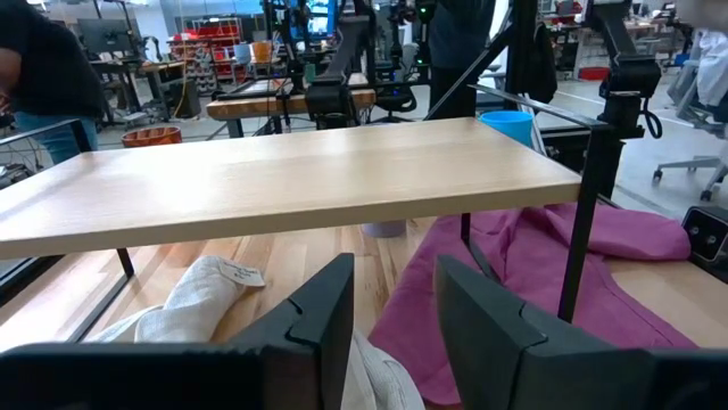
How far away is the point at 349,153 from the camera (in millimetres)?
301

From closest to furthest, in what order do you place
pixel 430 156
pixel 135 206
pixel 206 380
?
1. pixel 206 380
2. pixel 135 206
3. pixel 430 156

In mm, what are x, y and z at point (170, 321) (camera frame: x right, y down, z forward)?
(-151, 87, 281)

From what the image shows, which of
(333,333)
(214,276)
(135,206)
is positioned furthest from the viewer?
(214,276)

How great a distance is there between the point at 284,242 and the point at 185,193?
22.9 cm

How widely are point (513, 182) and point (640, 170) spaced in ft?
10.344

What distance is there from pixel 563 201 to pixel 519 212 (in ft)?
0.904

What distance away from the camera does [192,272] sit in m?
0.349

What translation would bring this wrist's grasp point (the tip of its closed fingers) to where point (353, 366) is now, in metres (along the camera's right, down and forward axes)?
(-0.019, 0.089, 0.142)

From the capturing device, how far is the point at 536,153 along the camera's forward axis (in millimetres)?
268

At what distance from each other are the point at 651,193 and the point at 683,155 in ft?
2.696

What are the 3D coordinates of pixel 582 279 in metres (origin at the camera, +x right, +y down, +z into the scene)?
(0.212, 0.070, 0.358)

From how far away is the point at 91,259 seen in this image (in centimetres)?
46.4

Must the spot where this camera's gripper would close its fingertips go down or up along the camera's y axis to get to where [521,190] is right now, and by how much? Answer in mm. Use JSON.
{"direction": "up", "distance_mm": 29}

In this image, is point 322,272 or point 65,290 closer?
point 322,272

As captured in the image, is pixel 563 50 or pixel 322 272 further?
pixel 563 50

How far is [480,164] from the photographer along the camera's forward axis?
0.256 meters

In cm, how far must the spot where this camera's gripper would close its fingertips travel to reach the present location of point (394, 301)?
23.5

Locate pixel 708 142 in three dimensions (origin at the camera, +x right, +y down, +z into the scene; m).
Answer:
(2.736, -0.523, 2.916)

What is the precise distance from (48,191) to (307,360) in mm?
311

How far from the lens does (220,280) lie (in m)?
0.353

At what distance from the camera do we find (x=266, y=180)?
0.256 meters

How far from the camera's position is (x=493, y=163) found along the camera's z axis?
256mm

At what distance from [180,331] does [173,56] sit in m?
4.187

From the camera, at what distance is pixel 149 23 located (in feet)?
11.503

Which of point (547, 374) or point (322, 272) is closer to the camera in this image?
point (547, 374)

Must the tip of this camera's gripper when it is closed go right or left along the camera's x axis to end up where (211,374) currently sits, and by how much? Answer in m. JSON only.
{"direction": "left", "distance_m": 0.025}
